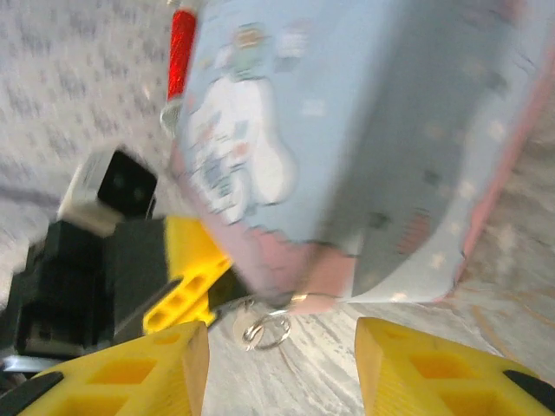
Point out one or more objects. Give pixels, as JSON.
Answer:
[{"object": "key", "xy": [238, 322]}]

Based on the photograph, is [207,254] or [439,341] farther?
[207,254]

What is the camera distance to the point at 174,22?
1.612 ft

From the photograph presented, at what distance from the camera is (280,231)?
0.10 metres

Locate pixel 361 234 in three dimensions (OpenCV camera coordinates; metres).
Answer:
(0.023, 0.007, 0.096)

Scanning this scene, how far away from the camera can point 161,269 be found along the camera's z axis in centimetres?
15.2

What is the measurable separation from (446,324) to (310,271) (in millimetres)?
69

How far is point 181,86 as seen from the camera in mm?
423

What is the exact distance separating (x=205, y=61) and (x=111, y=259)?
116 millimetres

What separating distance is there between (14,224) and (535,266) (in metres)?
0.72

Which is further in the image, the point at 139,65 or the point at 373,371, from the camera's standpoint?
the point at 139,65

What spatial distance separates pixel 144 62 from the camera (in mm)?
693

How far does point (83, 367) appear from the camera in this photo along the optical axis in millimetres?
67

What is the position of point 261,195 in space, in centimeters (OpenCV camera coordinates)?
(-0.6, -0.4, 11.6)

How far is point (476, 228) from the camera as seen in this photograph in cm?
12.2

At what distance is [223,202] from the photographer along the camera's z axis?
0.14m

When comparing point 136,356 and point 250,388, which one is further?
point 250,388

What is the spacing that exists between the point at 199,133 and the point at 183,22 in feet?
1.28
